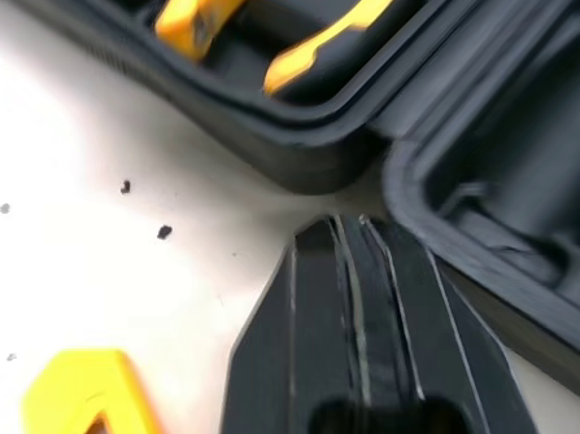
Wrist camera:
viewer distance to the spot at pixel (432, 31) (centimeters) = 12
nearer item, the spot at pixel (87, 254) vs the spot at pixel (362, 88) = spot at pixel (362, 88)
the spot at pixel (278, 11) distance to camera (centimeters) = 13
